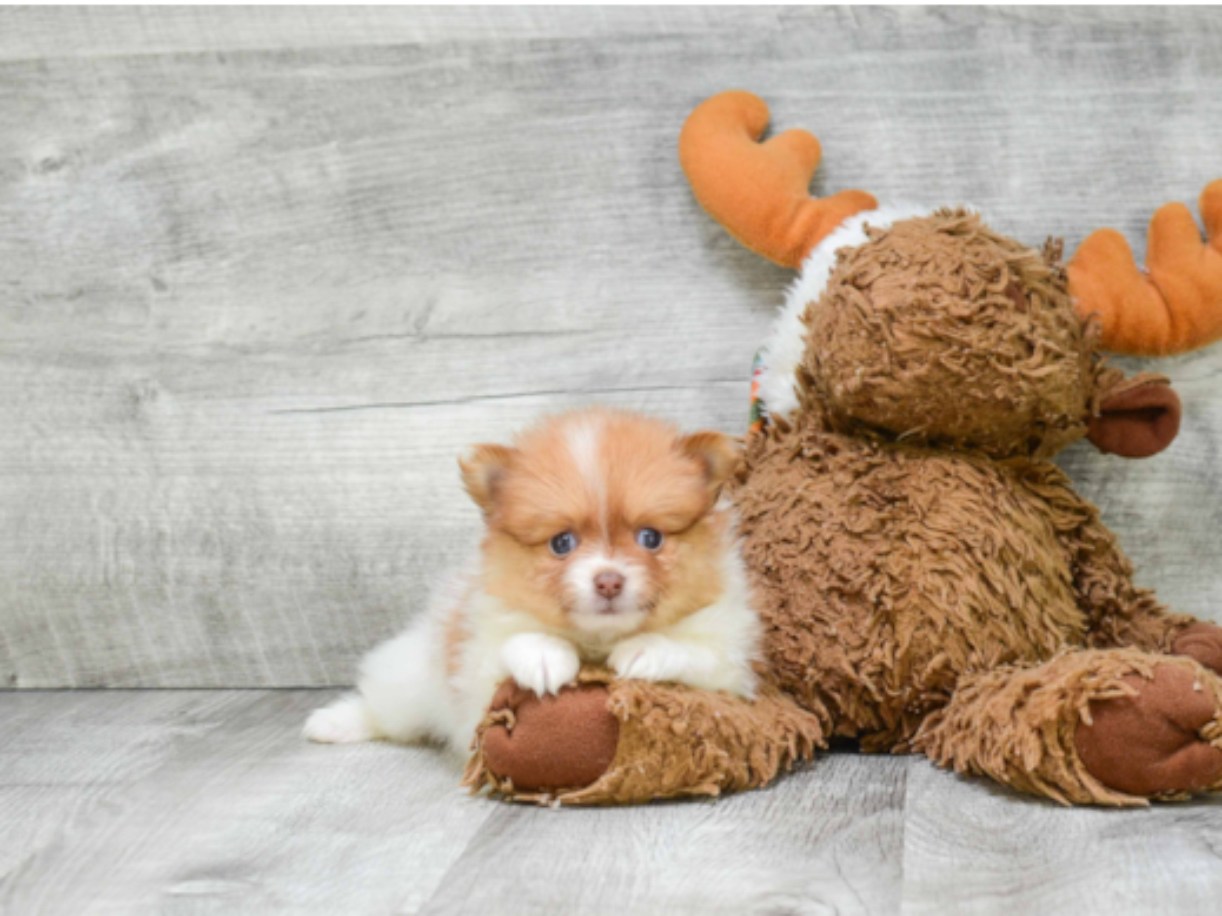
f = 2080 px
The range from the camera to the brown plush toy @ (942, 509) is eight hundred five millimetres.
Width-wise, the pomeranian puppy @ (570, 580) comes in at one hundred three millimetres.
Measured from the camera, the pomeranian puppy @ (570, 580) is seven hundred forty-one millimetres away.
